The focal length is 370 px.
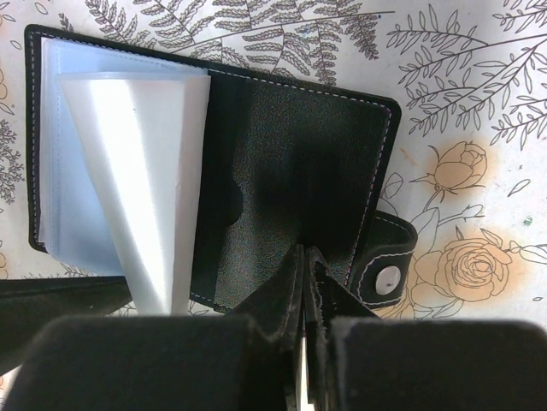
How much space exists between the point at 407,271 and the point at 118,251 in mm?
112

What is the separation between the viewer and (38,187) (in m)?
0.182

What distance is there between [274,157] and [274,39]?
44 millimetres

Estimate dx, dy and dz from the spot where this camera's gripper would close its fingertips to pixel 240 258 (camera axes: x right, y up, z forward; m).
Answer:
(-0.027, -0.003, 0.014)

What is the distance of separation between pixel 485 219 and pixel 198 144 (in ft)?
0.369

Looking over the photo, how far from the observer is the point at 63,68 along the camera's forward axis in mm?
160

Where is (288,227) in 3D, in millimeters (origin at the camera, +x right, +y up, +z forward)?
(6, -9, 151)

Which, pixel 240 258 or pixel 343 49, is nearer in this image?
pixel 343 49

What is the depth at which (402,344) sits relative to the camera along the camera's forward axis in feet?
0.102

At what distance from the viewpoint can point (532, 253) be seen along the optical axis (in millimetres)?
127

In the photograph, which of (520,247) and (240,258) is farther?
(240,258)

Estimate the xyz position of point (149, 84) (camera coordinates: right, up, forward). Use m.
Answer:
(-0.042, 0.041, 0.130)

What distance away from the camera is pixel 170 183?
5.36 inches

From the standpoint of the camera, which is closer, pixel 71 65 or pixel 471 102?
pixel 471 102

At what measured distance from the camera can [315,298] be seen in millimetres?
90

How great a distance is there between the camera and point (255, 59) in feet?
0.475

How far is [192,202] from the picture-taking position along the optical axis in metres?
0.149

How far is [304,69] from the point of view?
139 mm

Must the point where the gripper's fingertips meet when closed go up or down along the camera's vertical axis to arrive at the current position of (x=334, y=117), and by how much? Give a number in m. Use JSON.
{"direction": "up", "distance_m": 0.052}

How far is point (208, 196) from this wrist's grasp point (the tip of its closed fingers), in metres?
0.048

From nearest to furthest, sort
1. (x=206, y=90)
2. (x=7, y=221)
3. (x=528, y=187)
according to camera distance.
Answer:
(x=528, y=187), (x=206, y=90), (x=7, y=221)

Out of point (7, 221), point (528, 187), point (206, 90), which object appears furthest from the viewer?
point (7, 221)

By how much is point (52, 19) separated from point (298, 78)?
114 millimetres

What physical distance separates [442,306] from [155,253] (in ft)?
0.371

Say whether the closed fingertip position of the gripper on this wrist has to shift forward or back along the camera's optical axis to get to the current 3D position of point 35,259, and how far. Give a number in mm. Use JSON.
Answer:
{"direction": "forward", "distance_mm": 56}

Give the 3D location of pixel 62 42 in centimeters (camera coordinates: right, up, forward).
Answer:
(-8.7, 6.8, 16.1)
